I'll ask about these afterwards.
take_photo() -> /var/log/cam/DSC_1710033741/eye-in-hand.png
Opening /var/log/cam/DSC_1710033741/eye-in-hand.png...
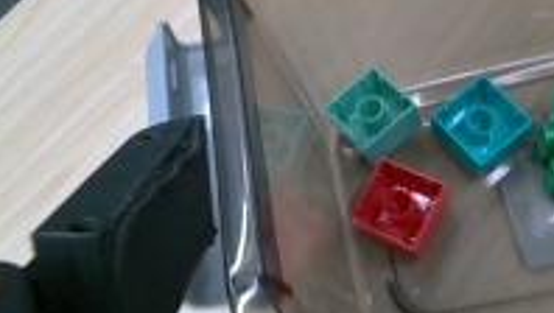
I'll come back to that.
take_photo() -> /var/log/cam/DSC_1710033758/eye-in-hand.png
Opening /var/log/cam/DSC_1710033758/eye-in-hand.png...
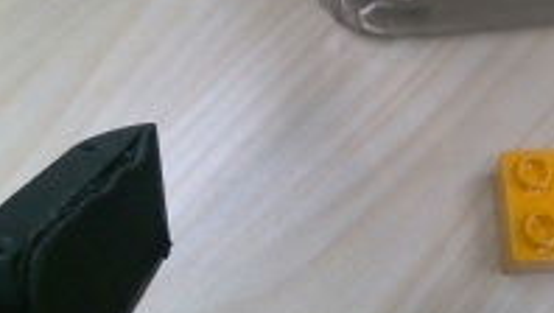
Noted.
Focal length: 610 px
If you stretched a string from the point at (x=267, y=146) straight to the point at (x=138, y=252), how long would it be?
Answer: Looks like 0.115 m.
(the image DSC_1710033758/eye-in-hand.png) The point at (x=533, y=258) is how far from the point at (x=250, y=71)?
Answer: 0.113 m or so.
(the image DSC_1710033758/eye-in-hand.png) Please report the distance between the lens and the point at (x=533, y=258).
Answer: Roughly 0.155 m from the viewpoint.
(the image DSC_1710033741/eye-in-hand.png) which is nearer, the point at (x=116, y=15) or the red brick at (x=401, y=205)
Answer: Closer: the red brick at (x=401, y=205)
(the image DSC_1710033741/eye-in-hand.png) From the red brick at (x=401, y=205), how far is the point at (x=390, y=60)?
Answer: It comes to 0.070 m.
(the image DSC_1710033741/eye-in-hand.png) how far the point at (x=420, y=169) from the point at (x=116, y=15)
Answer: That's roughly 0.205 m.
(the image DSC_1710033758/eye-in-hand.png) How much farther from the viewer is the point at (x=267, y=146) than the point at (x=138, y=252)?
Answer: It's 0.113 m farther away.
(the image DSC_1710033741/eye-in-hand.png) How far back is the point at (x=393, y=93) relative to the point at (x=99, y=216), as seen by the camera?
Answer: 0.199 m behind.
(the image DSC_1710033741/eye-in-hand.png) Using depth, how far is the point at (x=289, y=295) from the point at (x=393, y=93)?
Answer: Somewhere around 0.141 m.
